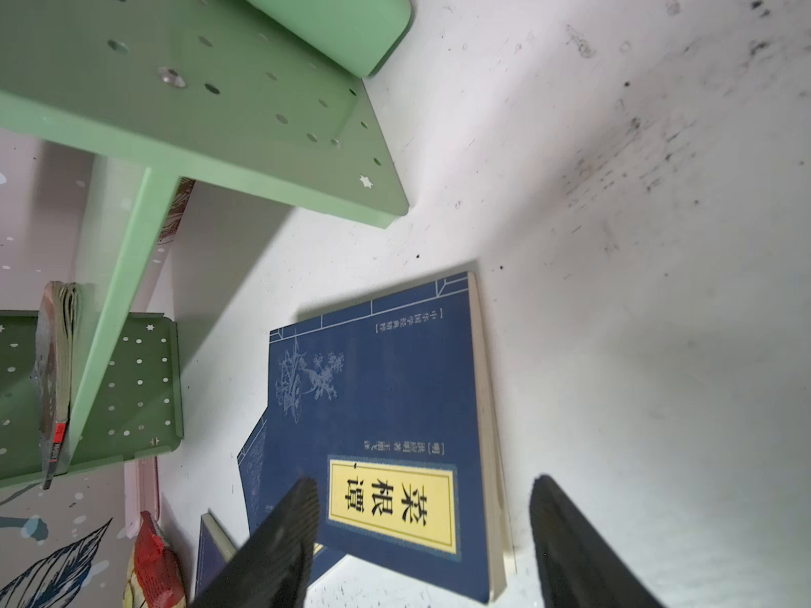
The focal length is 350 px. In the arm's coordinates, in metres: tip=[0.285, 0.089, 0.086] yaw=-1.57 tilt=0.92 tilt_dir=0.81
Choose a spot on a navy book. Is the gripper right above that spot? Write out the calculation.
Navy book: at (380, 410)
Where the gripper would land: (544, 440)
Error right in the image: about -0.084 m
Error up in the image: about 0.004 m
Image right, in the arm's axes = (cos(yaw), sin(yaw)) = (cos(-1.57), sin(-1.57)) = (0.001, -1.000)
Image up, in the arm's axes = (-sin(yaw), cos(yaw)) = (1.000, 0.001)
Move = error right * image right + error up * image up = -0.084 * (0.001, -1.000) + 0.004 * (1.000, 0.001) = (0.004, 0.084) m
Target = tip + move = (0.285, 0.089) + (0.004, 0.084) = (0.289, 0.173) m
Length of the move = sqrt(0.004^2 + 0.084^2) = 0.084 m
Lined up (within 0.02 m)? 0.084 >= 0.02, so no
